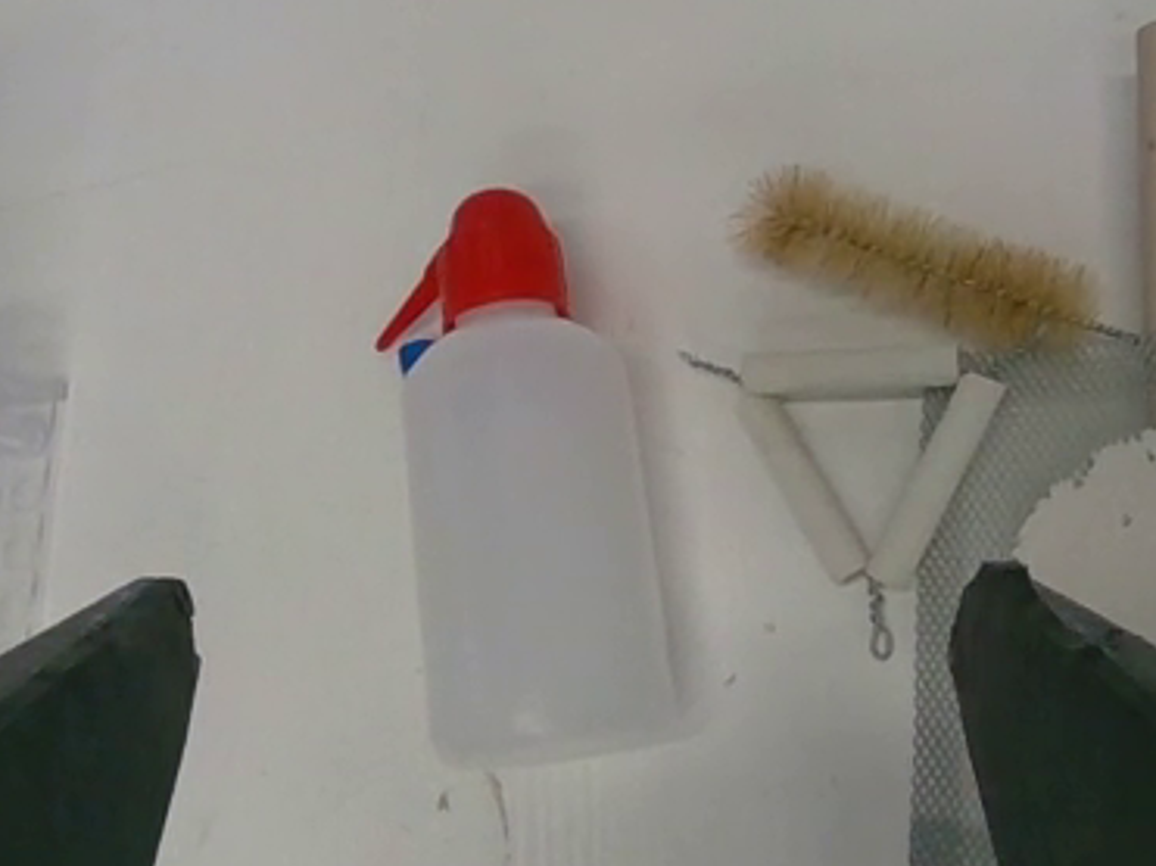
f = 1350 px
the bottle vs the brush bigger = bottle
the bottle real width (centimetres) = 5.8
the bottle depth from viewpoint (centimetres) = 31.3
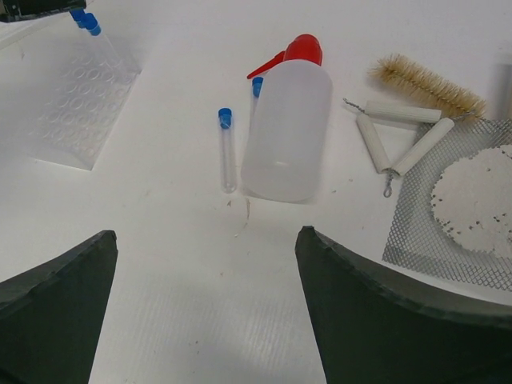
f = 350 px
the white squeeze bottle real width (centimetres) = 5.6
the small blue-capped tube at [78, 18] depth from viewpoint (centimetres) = 30.2
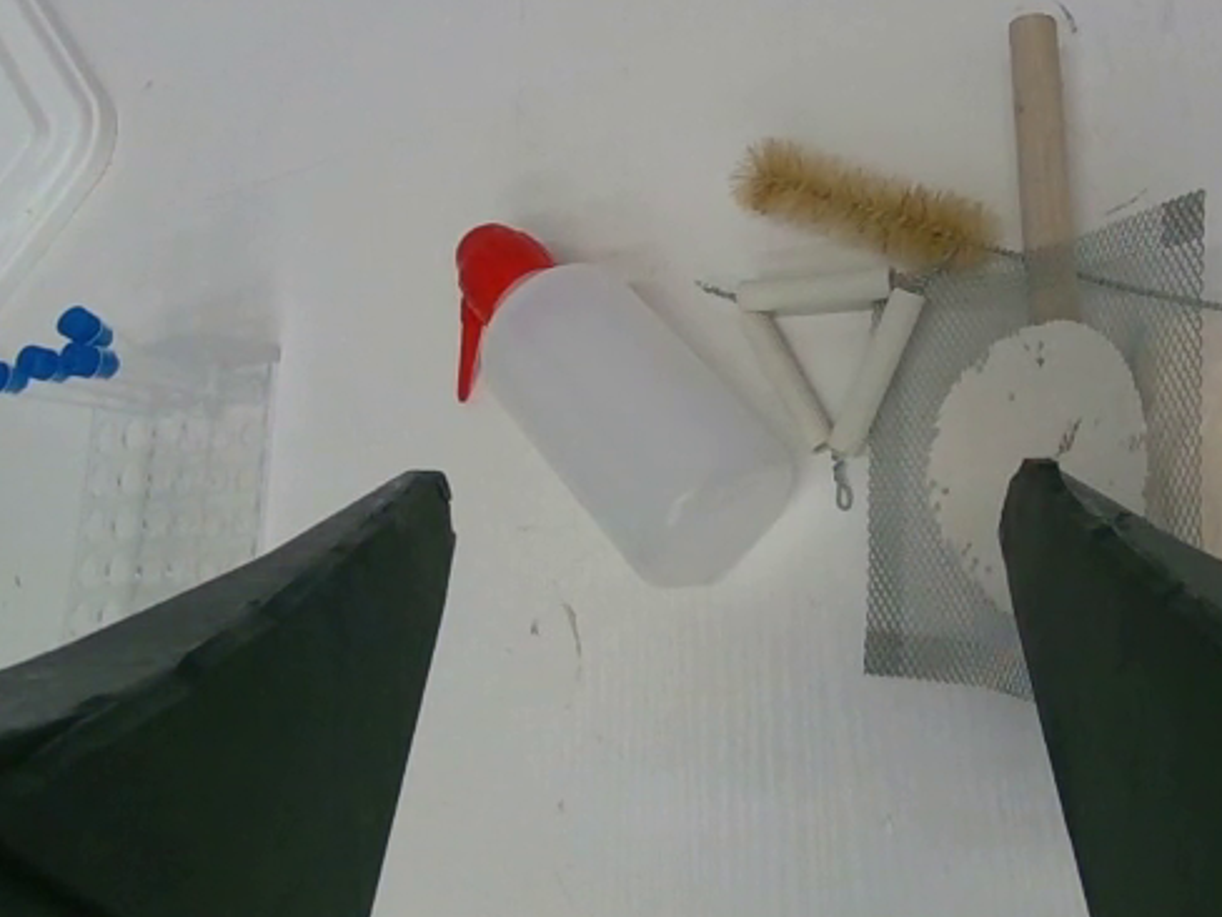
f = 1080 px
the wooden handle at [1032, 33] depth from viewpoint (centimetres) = 31.2
